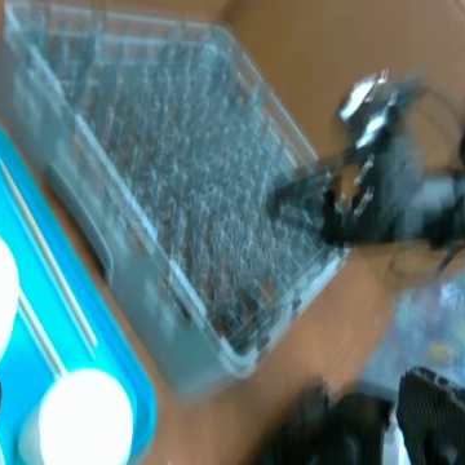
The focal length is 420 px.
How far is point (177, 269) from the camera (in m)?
0.434
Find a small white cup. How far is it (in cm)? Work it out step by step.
Pixel: (76, 432)
Edges: (30, 417), (132, 417)
Size in pixels = 132 − 30 = 102 px
Real size ≈ 8.0 cm
Depth = focal length × real size ÷ size in pixels = 420 × 8.0 ÷ 102 = 32.9 cm
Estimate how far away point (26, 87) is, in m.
0.481
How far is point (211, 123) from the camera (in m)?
0.733
